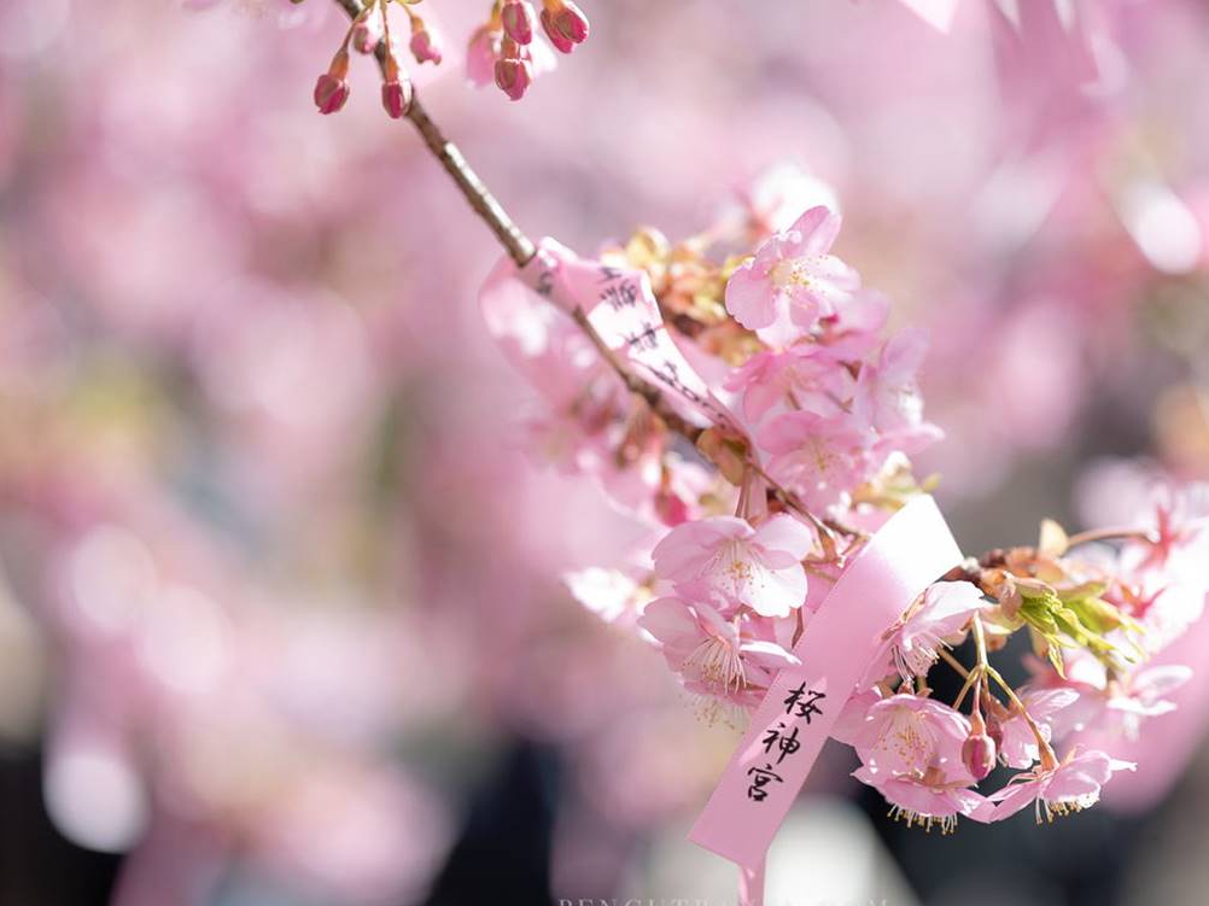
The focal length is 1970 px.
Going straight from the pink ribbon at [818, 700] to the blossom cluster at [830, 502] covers 0.05 m.
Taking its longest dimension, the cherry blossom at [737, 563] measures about 0.03 m.
